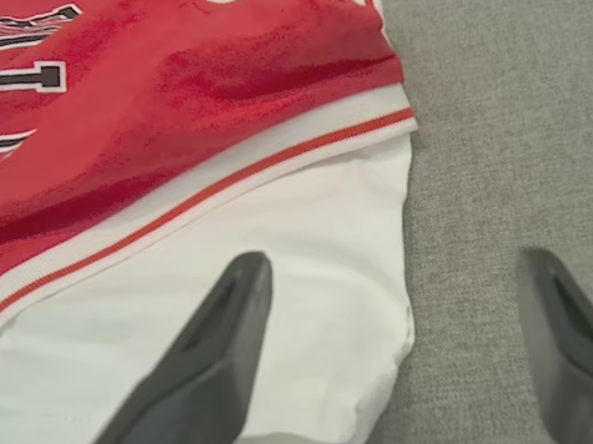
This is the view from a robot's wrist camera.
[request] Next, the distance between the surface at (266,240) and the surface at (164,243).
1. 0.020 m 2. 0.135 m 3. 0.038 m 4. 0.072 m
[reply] 3
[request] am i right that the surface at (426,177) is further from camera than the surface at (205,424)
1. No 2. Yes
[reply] 2
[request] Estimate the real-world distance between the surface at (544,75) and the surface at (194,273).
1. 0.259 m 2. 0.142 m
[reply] 2
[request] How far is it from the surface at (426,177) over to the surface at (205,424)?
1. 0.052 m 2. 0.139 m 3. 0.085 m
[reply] 2
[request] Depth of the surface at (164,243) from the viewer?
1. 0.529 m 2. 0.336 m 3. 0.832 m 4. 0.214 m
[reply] 4
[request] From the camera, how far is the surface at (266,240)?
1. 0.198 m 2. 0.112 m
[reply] 1
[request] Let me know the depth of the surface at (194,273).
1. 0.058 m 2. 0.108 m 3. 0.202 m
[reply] 3
